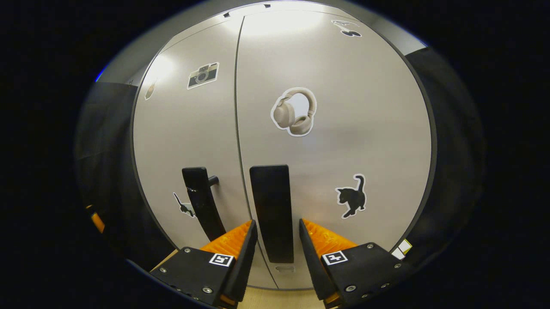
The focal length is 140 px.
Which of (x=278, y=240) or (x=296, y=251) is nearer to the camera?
(x=278, y=240)

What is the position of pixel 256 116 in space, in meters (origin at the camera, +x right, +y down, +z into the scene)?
(-0.019, -0.047, 0.130)

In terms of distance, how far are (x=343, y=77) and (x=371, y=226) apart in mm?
212

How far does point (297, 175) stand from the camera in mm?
133

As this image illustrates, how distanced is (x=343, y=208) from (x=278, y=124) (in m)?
0.126

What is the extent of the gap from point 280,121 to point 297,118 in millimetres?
17

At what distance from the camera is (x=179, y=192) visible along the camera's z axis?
159mm

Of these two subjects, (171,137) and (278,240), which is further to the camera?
(171,137)

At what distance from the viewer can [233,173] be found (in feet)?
0.465

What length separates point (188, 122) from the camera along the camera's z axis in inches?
5.54

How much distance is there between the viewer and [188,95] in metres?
0.136

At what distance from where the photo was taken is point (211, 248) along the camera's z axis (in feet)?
0.241

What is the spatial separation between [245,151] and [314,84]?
10.5cm

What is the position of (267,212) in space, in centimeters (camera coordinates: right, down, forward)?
(-0.6, 5.0, 10.2)

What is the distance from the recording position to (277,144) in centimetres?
13.1

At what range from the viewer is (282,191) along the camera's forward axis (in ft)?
0.322

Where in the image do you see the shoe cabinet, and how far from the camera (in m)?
(365, 107), 0.112 m
